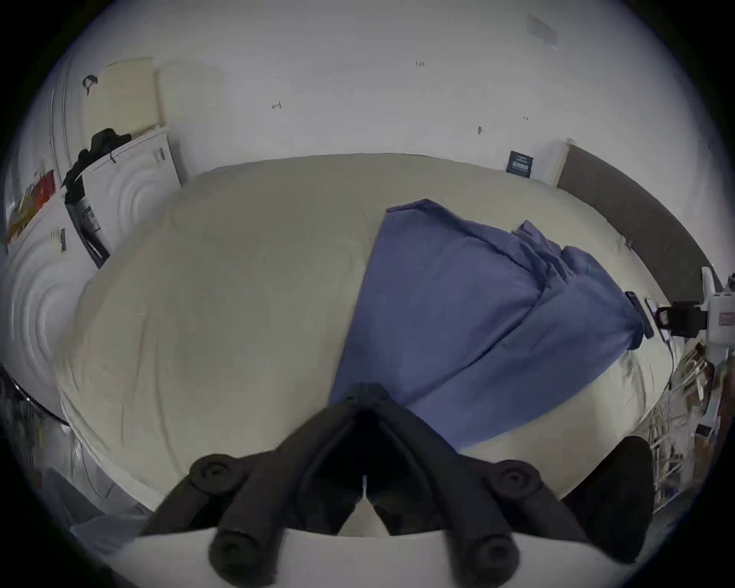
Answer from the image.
Question: Which is nearer in depth, the point at column 265, row 308 or the point at column 274, row 122?
Answer: point at column 265, row 308

Question: Which has more distance from the camera: the point at column 394, row 354 or the point at column 358, row 201?
Answer: point at column 358, row 201

Question: Give me the range from the camera to the point at column 252, row 333. Measure in inches. A rough figure will do. Leave out the unit.
Answer: 9

Question: is the point at column 456, row 433 nearer to camera compared to the point at column 263, row 330
Write 1 for yes and 0 for no.
Answer: 1

